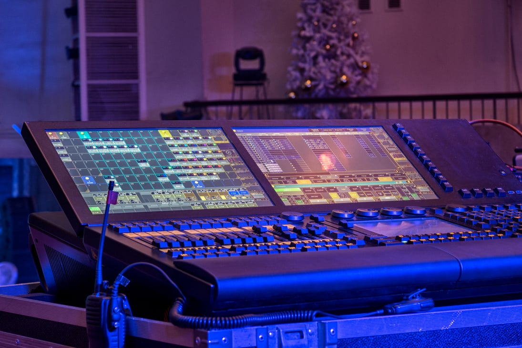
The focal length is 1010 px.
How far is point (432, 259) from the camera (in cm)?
187.5
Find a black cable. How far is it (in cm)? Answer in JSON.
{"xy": [236, 319], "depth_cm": 173.5}
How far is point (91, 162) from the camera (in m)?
2.118
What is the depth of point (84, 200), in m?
2.038
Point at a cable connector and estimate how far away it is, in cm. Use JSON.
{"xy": [411, 304], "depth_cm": 186.5}
